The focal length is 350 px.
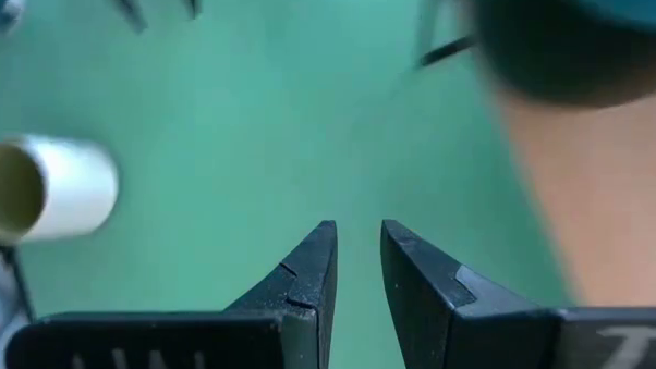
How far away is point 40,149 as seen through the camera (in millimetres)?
334

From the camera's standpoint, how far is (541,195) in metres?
0.19

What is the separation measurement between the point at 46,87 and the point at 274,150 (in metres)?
0.31

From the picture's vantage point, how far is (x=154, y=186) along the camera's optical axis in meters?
0.41

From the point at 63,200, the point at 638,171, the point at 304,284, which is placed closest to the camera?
the point at 304,284

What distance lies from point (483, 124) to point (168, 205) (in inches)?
13.93

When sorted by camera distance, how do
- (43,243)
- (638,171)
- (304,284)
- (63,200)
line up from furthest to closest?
(43,243)
(63,200)
(638,171)
(304,284)

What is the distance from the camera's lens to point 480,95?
0.34 metres

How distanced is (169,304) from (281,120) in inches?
9.78

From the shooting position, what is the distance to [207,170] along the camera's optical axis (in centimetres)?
40.1

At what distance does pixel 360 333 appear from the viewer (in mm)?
367

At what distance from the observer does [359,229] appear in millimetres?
368

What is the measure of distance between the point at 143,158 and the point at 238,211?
0.441 feet

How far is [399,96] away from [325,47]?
9.5 cm

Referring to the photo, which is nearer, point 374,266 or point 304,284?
point 304,284

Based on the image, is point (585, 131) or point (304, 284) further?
point (585, 131)

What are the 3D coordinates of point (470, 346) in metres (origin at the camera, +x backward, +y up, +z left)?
(-0.052, -0.024, -0.021)

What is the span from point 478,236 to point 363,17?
25.3cm

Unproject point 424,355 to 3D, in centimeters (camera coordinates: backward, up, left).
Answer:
(-7.1, -3.5, -2.0)

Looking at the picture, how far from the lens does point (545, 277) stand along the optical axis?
332 millimetres

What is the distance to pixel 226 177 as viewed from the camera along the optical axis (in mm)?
397

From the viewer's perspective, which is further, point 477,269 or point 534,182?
point 477,269

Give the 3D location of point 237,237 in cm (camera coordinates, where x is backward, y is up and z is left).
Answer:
(-39.4, -5.9, 10.1)
